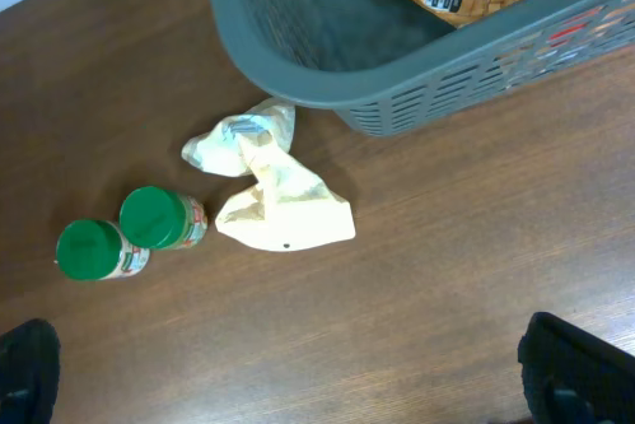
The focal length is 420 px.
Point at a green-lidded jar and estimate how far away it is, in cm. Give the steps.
Pixel: (163, 220)
Edges: (122, 210), (205, 231)
Apparent size = √((205 - 122)² + (231 - 210)²) = 86 px
True size ≈ 9.6 cm
Depth = focal length × true size / apparent size = 420 × 9.6 / 86 = 46.9 cm
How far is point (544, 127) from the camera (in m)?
0.44
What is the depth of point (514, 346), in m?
0.42
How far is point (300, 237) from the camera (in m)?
0.46
